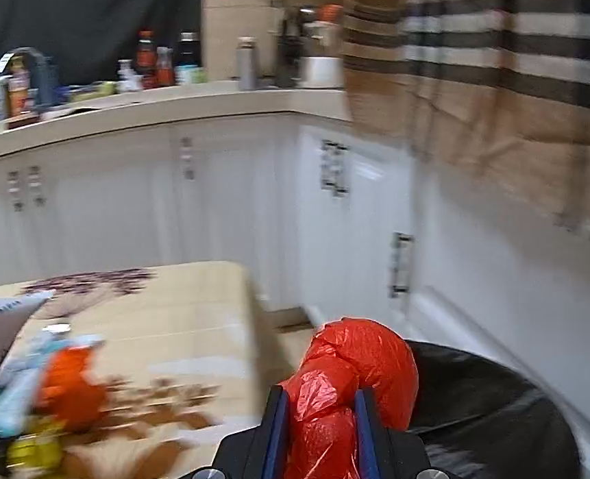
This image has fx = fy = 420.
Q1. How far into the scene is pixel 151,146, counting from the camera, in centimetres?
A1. 108.6 centimetres

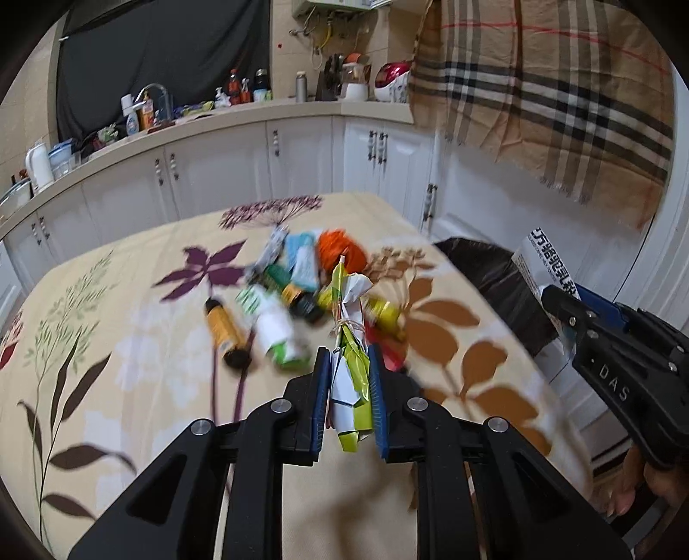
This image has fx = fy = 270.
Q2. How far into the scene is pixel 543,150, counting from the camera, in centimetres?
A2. 32.3 centimetres

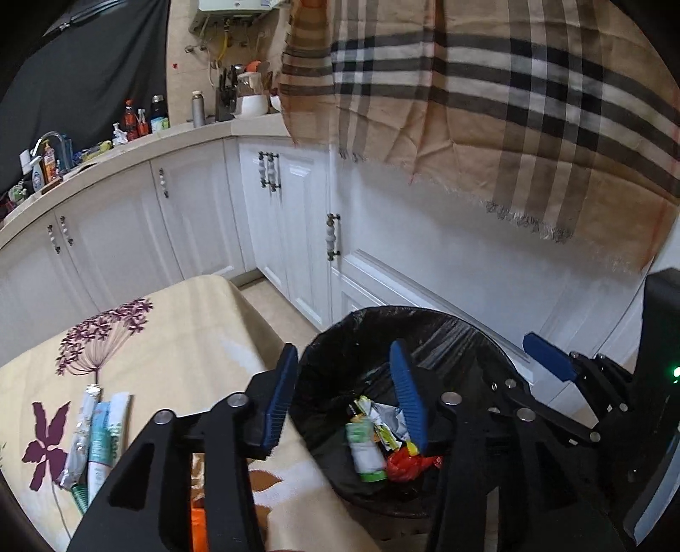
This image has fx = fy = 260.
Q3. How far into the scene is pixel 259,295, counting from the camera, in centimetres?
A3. 117.3 centimetres

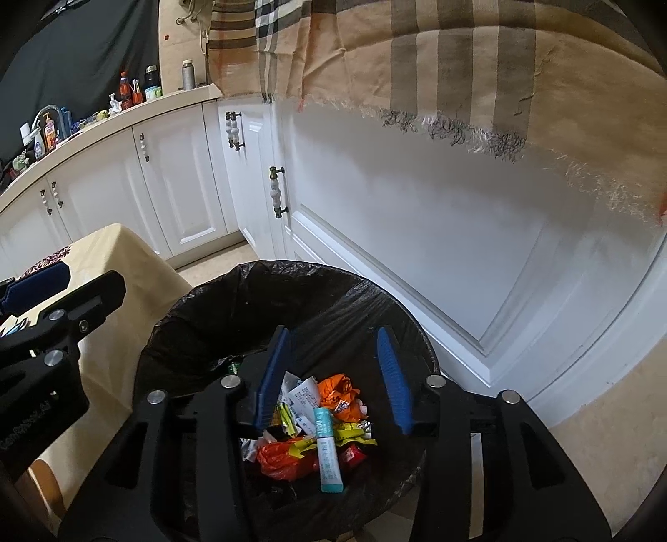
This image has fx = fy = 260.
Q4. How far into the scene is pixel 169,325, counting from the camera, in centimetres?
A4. 22.4 centimetres

